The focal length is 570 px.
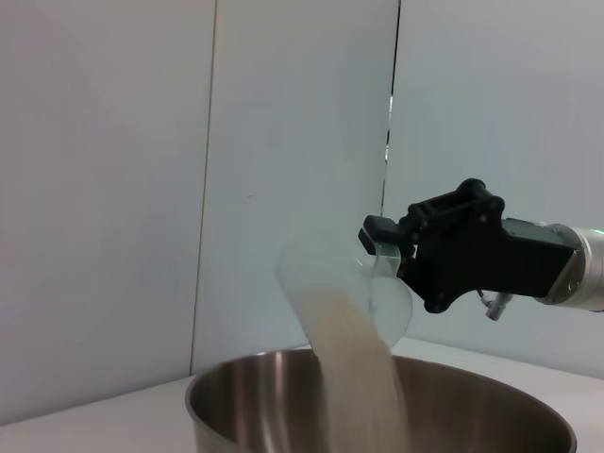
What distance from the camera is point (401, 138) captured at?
0.940 metres

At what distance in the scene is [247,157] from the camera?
69.2 cm

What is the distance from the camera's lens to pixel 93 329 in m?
0.548

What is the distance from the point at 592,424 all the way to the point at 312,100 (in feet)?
1.654

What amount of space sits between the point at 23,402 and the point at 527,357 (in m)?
0.656

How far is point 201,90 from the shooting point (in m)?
0.624

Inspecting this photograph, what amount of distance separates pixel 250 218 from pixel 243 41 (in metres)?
0.208

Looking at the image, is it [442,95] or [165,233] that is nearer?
[165,233]

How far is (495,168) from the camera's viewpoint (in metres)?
0.853

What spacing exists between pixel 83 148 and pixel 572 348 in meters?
0.675

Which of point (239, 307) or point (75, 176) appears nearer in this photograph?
point (75, 176)

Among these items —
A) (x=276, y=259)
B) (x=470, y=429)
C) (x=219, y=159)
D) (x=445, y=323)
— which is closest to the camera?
(x=470, y=429)

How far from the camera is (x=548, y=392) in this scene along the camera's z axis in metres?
0.696

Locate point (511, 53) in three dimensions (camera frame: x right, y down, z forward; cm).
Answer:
(31.1, -25.4, 83.9)

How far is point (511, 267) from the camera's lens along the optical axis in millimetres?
389

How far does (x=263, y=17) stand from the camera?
0.691 m

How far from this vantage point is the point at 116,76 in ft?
1.774

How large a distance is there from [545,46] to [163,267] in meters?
0.607

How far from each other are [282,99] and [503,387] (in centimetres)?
46.7

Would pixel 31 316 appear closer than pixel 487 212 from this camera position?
No

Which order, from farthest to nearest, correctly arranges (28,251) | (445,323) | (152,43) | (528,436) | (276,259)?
(445,323) > (276,259) > (152,43) > (28,251) > (528,436)

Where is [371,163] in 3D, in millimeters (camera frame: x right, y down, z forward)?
(121, -104, 919)

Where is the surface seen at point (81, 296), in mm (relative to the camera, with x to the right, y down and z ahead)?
(-197, 63, 534)
